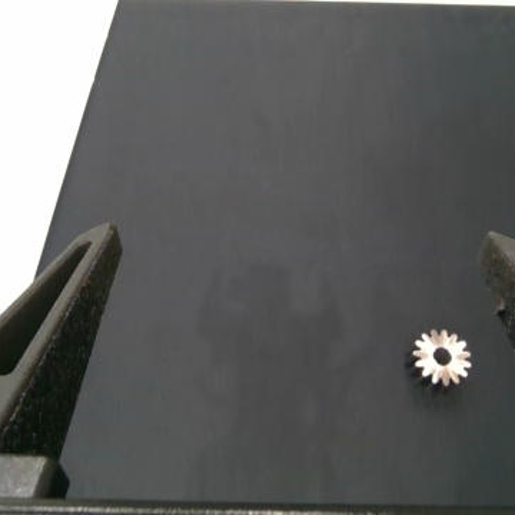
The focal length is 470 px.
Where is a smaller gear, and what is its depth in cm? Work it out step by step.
Position in the image: (441, 355)
Edges: (415, 357), (468, 357)
Span in the image = 468 - 415 = 53 px
True span ≈ 5.0 cm
Distance = focal length * true span / span in the image = 470 * 5.0 / 53 = 44.3 cm
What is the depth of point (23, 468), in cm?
6.1
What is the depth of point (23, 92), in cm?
59.3
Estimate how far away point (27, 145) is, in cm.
55.3
